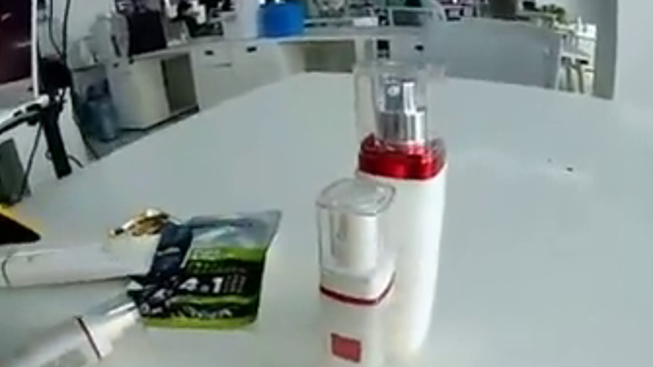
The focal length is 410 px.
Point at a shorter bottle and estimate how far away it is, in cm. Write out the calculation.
Pixel: (353, 258)
Edges: (319, 294), (390, 292)
Apparent span = sqrt((390 - 319)**2 + (294 - 292)**2) = 71 px
Physical span ~ 2.9 cm
Depth = focal length * physical span / apparent span = 410 * 2.9 / 71 = 16.7 cm
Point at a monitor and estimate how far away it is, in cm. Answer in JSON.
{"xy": [2, 14], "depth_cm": 54.9}
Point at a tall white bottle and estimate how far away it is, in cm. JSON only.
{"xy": [402, 147], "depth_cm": 17.1}
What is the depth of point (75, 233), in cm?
42.7
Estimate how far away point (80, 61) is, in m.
3.571
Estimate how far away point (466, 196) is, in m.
0.396
